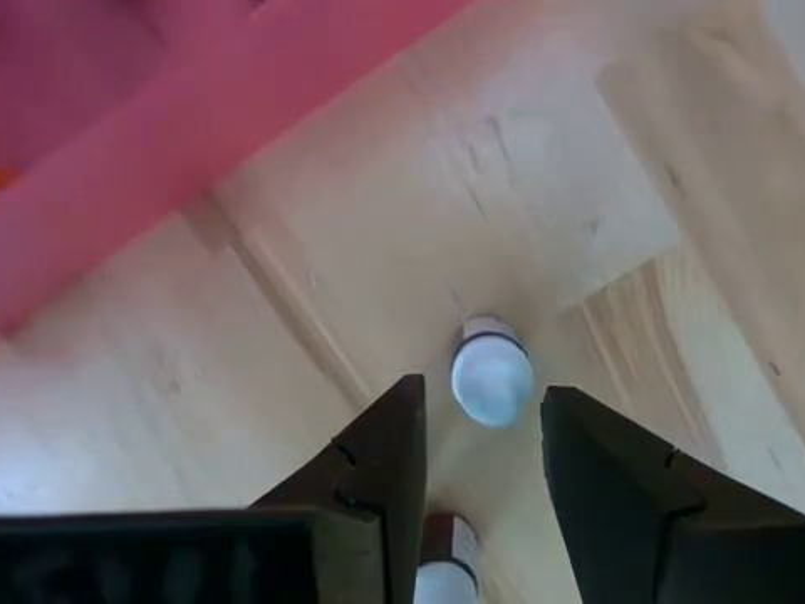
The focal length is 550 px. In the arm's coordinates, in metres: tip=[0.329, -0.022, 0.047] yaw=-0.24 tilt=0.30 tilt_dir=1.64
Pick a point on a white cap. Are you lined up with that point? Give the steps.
White cap: pixel (490, 368)
Going straight down, the gripper lands at: (490, 401)
Offset right in the image ≈ 0.000 m
Offset up in the image ≈ 0.007 m
Image right, in the arm's axes = (cos(yaw), sin(yaw)) = (cos(-0.24), sin(-0.24)) = (0.971, -0.238)
Image up, in the arm's axes = (-sin(yaw), cos(yaw)) = (0.238, 0.971)
Move = offset right * image right + offset up * image up = 0.000 * (0.971, -0.238) + 0.007 * (0.238, 0.971) = (0.002, 0.007) m
Target = tip + move = (0.329, -0.022) + (0.002, 0.007) = (0.331, -0.015) m
Length of the move = sqrt(0.002^2 + 0.007^2) = 0.007 m
Lined up (within 0.02 m)? 0.007 < 0.02, so yes
